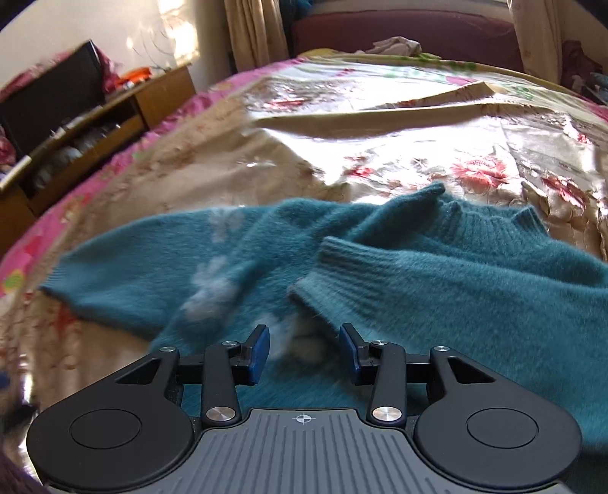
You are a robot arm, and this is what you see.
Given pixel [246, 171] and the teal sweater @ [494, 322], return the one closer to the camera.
That would be the teal sweater @ [494, 322].

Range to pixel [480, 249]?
The camera is 20.2 cm from pixel [480, 249].

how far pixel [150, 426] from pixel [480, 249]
roughly 24.0 cm

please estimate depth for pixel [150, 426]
About 4.7 cm.

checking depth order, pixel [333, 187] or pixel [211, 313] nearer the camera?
Pixel [211, 313] is closest.

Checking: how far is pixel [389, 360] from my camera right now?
It's roughly 8.3 cm from the lens.

